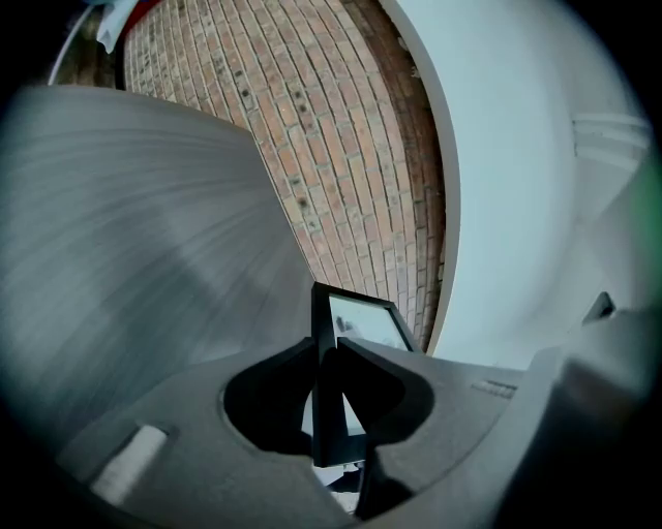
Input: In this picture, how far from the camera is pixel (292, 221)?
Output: Roughly 65.0 centimetres.
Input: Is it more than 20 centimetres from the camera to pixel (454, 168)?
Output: Yes.
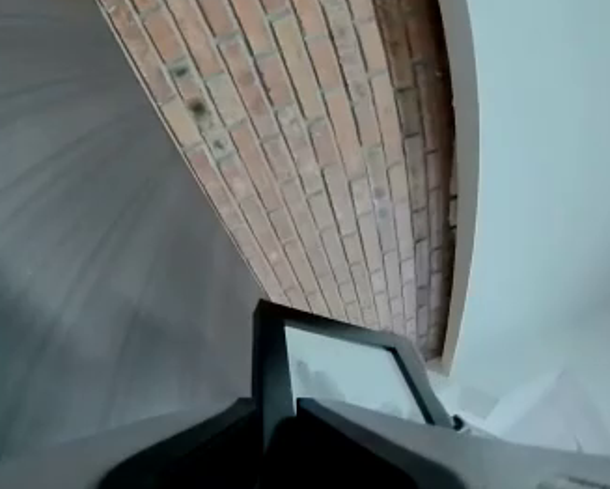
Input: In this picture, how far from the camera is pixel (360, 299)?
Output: Roughly 107.5 centimetres.
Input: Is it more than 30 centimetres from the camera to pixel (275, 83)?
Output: Yes.
